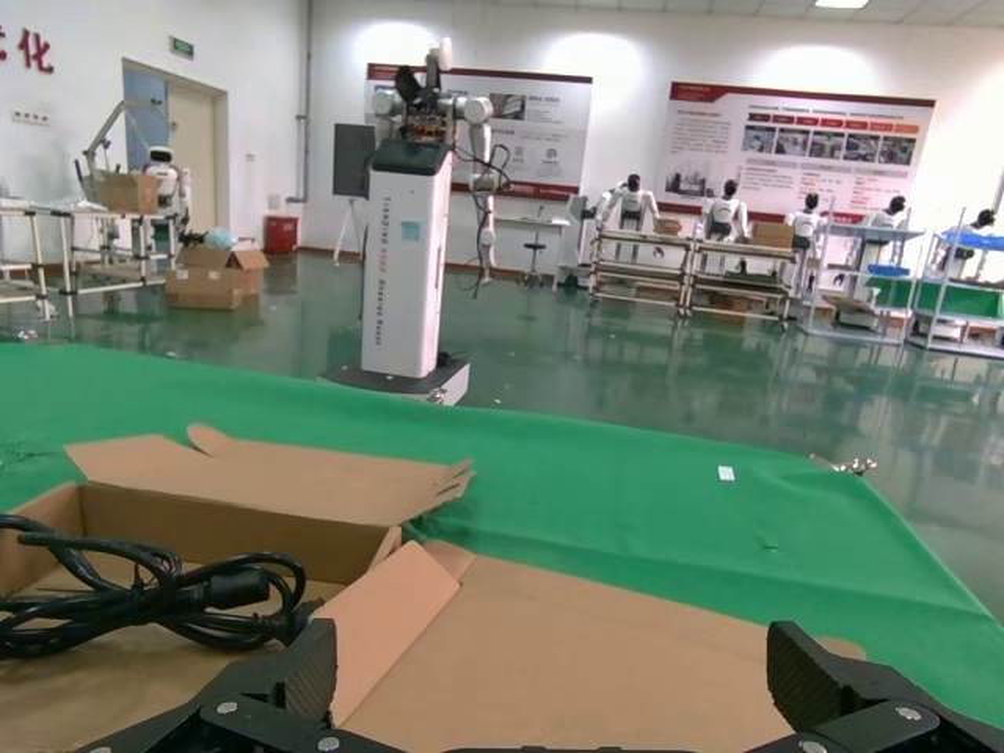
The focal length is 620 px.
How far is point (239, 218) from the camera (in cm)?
645.8
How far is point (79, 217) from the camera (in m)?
4.46
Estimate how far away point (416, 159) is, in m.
2.49
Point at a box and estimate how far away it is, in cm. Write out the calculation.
Pixel: (123, 192)
Endpoints: (125, 212), (128, 175)
Apparent span = √((128 - 125)² + (212 - 175)²) = 37 px
Actual span ≈ 28.5 cm
Depth = focal length · actual span / apparent span = 620 · 28.5 / 37 = 477.6 cm
